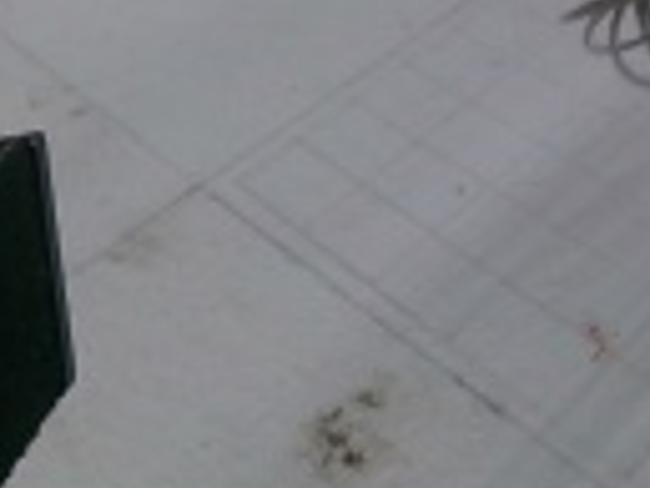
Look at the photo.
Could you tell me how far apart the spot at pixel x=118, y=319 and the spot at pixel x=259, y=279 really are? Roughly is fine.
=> That's roughly 3 cm.
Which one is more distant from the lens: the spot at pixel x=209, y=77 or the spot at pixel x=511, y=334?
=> I'd go with the spot at pixel x=209, y=77.
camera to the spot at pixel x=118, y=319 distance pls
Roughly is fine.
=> 26 cm or so.
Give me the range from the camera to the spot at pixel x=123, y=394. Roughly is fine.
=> Somewhere near 24 cm.
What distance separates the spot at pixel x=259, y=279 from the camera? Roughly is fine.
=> Maybe 26 cm.
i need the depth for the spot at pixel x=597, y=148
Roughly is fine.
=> About 27 cm.
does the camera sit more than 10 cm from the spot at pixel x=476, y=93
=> yes
